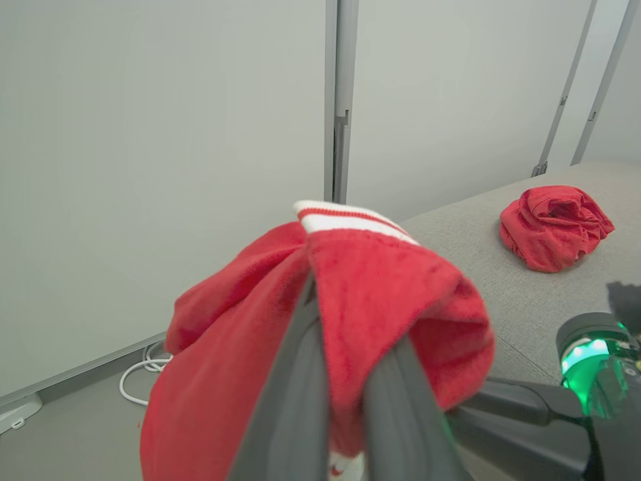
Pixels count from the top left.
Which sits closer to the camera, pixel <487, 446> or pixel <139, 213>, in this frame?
pixel <487, 446>
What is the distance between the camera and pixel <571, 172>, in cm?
79.3
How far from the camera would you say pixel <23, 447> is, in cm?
62.3
